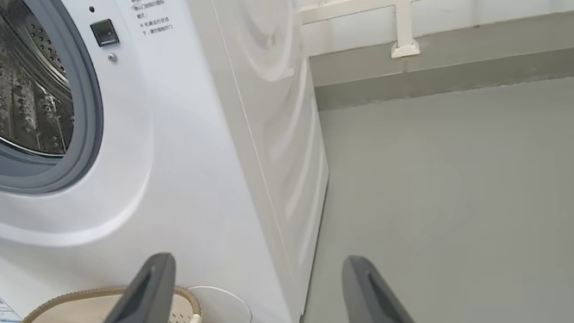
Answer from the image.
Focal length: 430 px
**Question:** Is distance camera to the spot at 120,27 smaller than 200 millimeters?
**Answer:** No.

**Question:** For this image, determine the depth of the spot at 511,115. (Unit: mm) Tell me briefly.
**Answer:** Depth: 946 millimeters.

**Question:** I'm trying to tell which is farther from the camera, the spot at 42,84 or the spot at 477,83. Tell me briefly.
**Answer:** The spot at 477,83 is further away.

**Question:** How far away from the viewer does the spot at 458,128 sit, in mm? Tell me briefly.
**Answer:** 944 millimeters from the camera.

